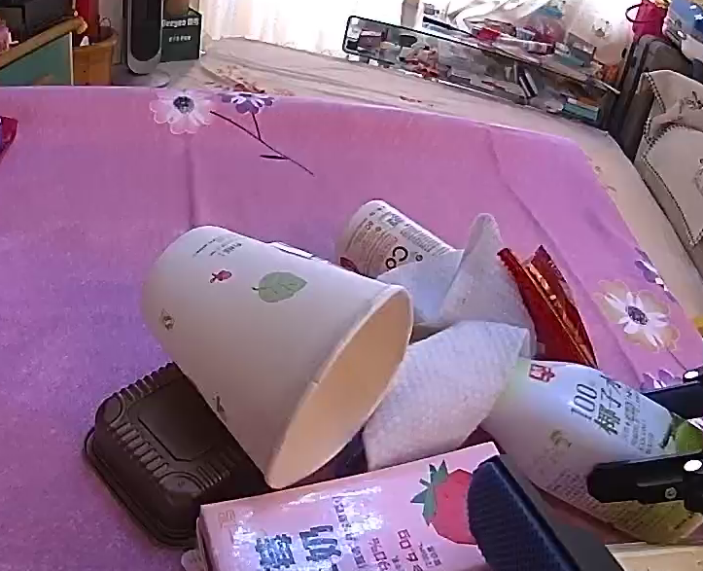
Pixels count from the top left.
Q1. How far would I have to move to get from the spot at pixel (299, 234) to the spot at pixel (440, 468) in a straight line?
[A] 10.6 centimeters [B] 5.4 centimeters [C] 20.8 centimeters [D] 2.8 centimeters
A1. [C] 20.8 centimeters

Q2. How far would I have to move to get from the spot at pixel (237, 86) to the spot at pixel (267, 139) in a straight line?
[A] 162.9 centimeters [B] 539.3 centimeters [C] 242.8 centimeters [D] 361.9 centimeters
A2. [A] 162.9 centimeters

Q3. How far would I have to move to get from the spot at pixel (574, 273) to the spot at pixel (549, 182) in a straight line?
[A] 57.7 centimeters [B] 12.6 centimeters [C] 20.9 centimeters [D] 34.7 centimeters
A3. [B] 12.6 centimeters

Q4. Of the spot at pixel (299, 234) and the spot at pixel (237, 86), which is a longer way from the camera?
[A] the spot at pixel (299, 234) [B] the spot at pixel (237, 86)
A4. [B] the spot at pixel (237, 86)

